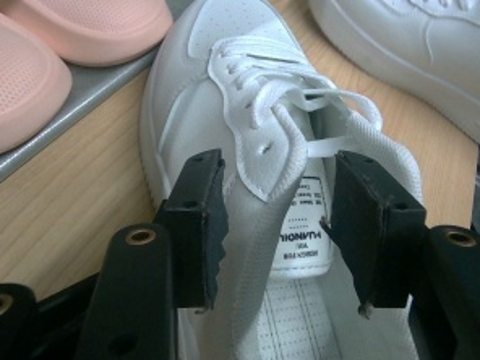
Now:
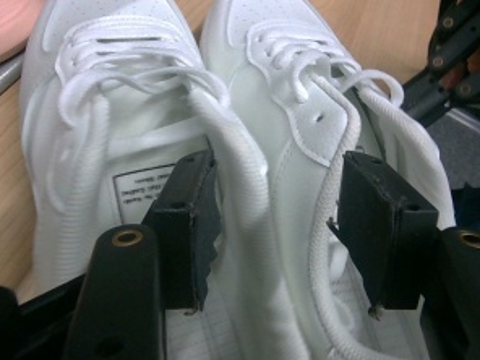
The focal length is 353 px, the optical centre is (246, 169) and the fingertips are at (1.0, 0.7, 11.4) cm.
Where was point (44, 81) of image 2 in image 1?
[193, 84]
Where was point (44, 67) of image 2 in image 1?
[191, 71]
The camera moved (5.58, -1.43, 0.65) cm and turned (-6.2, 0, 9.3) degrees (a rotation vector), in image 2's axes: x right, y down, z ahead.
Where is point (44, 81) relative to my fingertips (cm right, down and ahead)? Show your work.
Same point in image 1: (193, 84)
Lens distortion: small
Corrected for the turn = (193, 84) rotated by (6.2, 0, -9.3) degrees = (175, 53)
Parallax in x = 175 - 44 = 131 px
Pixels from centre = 175 - 246 = -71 px
Depth = (focal length * move right - pixels from centre * move ahead) / parallax = (353 * 5.58 - (-71) * 0.65) / 131 = (1969.74 - (-46.15)) / 131 = 2015.89 / 131 = 15.4 cm
Right of the camera = (x - centre x) * depth / focal length = (44 - 246) * 15.4 / 353 = -8.8 cm
Down from the camera = (y - centre y) * depth / focal length = (81 - 169) * 15.4 / 353 = -3.8 cm
Offset = (right, down, depth) - fingertips = (-8.8, -3.8, 15.4) - (1.0, 0.7, 11.4) = (-9.8, -4.5, 4.0) cm
If I closed now, would that point be between the fingertips? no
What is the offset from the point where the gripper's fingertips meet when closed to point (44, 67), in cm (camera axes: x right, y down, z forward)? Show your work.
Same point in image 1: (191, 71)
Lens distortion: small
Corrected for the turn = (191, 71) rotated by (6.2, 0, -9.3) degrees = (170, 39)
Parallax in x = 170 - 44 = 126 px
Pixels from centre = 170 - 246 = -76 px
Depth = (focal length * move right - pixels from centre * move ahead) / parallax = (353 * 5.58 - (-76) * 0.65) / 126 = (1969.74 - (-49.4)) / 126 = 2019.14 / 126 = 16.0 cm
Right of the camera = (x - centre x) * depth / focal length = (44 - 246) * 16.0 / 353 = -9.2 cm
Down from the camera = (y - centre y) * depth / focal length = (67 - 169) * 16.0 / 353 = -4.6 cm
Offset = (right, down, depth) - fingertips = (-9.2, -4.6, 16.0) - (1.0, 0.7, 11.4) = (-10.2, -5.3, 4.6) cm
If I closed now, would that point be between the fingertips? no
